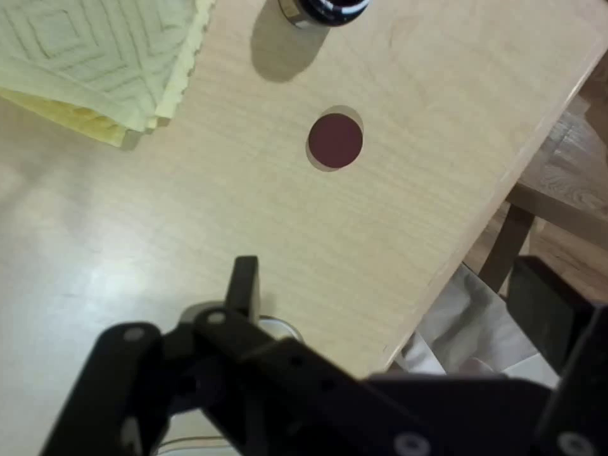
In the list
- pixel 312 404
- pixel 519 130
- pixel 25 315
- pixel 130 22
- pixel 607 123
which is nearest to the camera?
pixel 312 404

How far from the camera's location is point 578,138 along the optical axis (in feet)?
4.266

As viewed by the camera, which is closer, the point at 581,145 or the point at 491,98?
the point at 491,98

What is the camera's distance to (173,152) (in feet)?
1.099

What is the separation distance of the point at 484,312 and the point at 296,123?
28.8 cm

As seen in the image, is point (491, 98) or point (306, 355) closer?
point (306, 355)

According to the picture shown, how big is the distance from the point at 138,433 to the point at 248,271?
6.3 centimetres

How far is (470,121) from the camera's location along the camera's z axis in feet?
1.227

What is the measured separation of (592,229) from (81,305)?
0.593m

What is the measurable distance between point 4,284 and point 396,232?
308 millimetres

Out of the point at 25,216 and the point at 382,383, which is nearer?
the point at 382,383

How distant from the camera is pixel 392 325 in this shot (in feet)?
1.412

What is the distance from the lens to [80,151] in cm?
32.2

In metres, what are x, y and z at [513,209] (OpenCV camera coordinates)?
(0.318, -0.027, 0.708)

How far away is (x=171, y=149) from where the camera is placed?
334 millimetres

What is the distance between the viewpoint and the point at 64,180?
0.326m

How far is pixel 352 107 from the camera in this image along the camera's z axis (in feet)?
1.151

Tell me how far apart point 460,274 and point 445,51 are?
11.14 inches

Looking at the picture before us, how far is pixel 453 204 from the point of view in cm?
39.8

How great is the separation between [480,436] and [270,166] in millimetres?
290

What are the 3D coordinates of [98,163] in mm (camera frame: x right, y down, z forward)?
(-145, -45, 327)

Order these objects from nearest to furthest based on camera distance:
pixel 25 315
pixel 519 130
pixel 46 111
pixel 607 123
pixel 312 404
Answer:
1. pixel 312 404
2. pixel 46 111
3. pixel 25 315
4. pixel 519 130
5. pixel 607 123

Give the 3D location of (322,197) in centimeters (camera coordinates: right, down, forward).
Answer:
(1.5, -2.4, 37.1)
